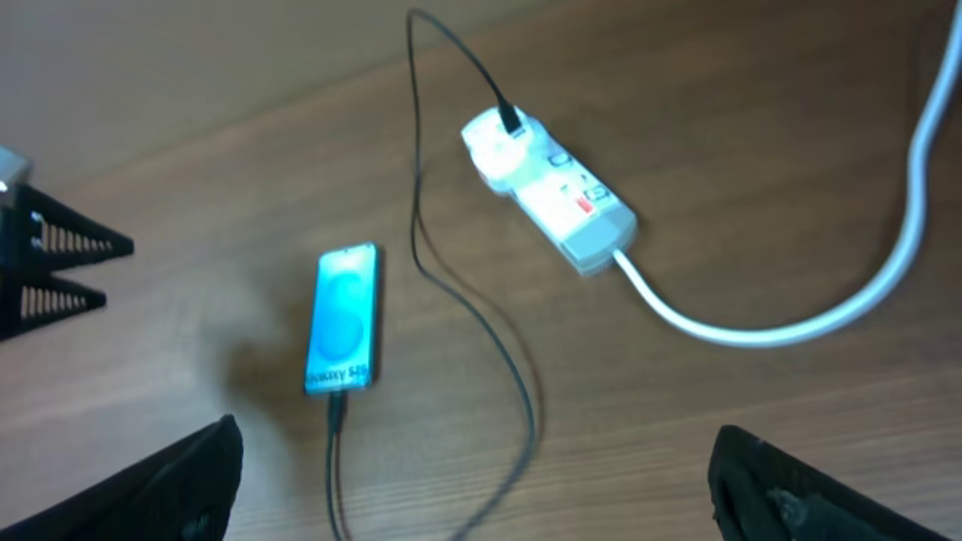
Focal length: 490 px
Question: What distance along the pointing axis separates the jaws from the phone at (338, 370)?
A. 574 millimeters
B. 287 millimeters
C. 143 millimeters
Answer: B

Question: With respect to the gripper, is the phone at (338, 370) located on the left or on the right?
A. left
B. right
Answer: A

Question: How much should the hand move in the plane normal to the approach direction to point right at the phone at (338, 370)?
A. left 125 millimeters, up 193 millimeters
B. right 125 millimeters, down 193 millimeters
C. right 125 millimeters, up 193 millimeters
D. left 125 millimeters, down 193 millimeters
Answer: D

